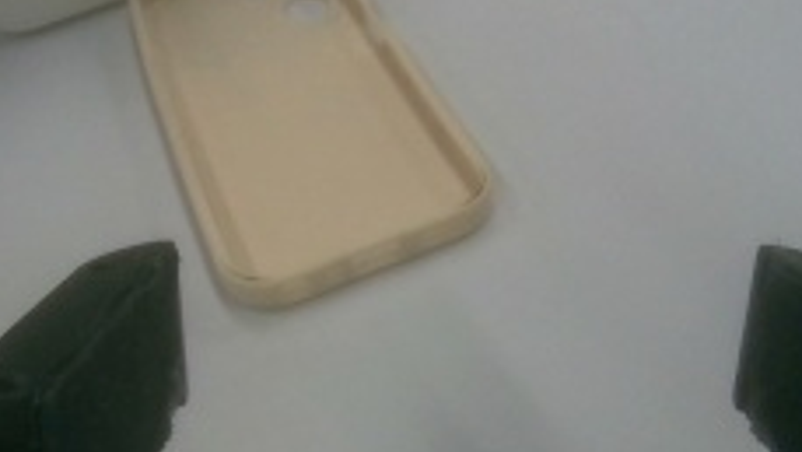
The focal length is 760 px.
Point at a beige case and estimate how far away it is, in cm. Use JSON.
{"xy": [334, 173], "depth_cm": 23.5}
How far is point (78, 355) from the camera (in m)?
0.072
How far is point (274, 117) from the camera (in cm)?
25.3
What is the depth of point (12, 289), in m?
0.220
